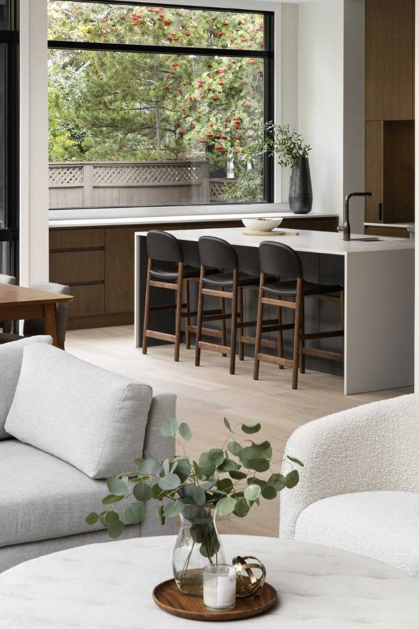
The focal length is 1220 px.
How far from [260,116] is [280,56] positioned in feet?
1.86

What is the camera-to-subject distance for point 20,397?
418 cm

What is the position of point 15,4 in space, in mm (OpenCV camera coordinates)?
(-1468, -2335, 9013)

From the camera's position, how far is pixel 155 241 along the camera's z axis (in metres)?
8.51

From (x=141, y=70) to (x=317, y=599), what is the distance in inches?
314

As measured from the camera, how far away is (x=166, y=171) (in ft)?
34.5

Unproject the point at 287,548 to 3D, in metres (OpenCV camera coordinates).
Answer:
(0.19, 0.56, 3.09)

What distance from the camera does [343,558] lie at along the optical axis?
3023mm

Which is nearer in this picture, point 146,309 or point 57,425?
point 57,425

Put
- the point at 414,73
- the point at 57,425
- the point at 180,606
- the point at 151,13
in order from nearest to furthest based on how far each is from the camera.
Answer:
the point at 180,606, the point at 57,425, the point at 414,73, the point at 151,13

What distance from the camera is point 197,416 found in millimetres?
6613

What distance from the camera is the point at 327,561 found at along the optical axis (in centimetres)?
300

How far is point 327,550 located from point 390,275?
14.4 ft

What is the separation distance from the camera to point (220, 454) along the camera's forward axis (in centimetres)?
268

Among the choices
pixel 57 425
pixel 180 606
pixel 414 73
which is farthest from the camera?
pixel 414 73

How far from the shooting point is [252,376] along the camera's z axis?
7895mm

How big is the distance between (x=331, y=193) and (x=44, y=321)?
16.4 ft

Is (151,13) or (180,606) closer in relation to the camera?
(180,606)

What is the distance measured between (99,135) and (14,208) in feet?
4.17

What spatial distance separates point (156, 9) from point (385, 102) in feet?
7.57

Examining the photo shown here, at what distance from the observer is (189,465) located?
107 inches

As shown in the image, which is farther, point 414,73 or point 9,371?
point 414,73

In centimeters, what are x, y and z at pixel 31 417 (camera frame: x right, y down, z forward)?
(-59, 34, 410)
